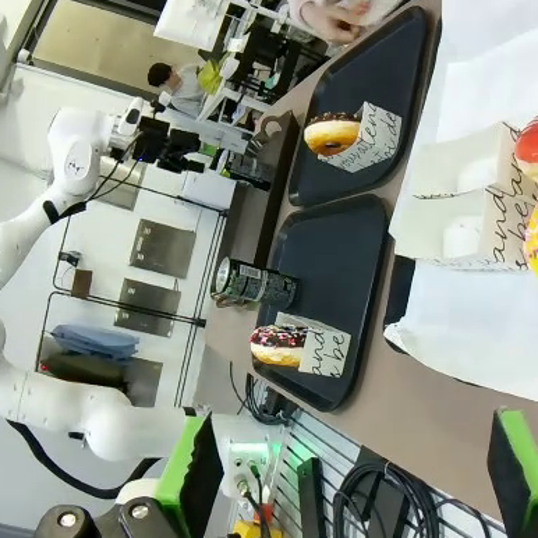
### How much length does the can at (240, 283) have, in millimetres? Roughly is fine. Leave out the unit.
117

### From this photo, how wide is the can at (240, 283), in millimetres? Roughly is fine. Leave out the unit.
52

